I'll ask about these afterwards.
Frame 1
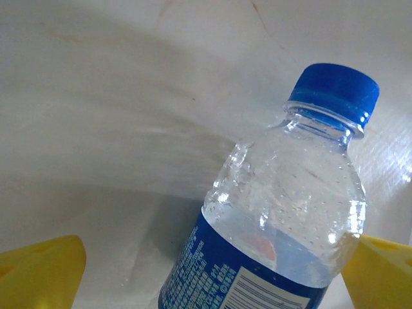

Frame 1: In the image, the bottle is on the right.
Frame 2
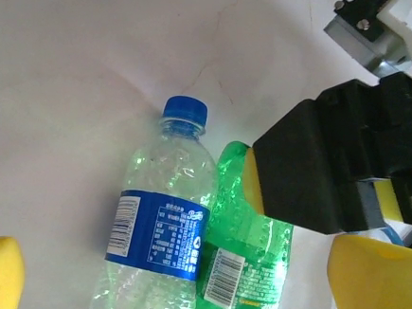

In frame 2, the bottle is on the left.
